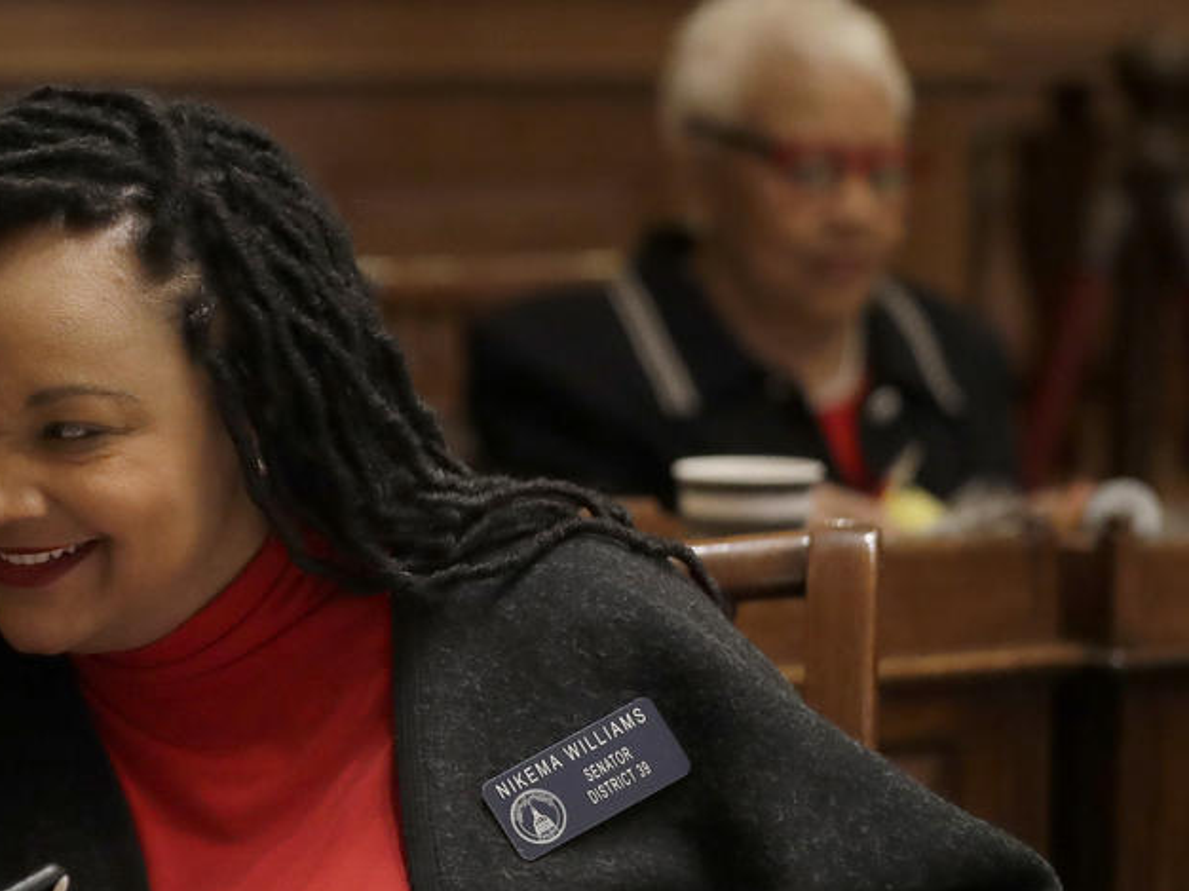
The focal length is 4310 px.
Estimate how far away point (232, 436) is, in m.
1.670
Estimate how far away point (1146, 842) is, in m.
2.525
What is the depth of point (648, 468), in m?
2.983
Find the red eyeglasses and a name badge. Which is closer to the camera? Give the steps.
Red eyeglasses: pixel (815, 158), depth ≈ 305.8 cm
Name badge: pixel (585, 779), depth ≈ 164.3 cm
Depths: 164.3 < 305.8
Closer to the camera: name badge
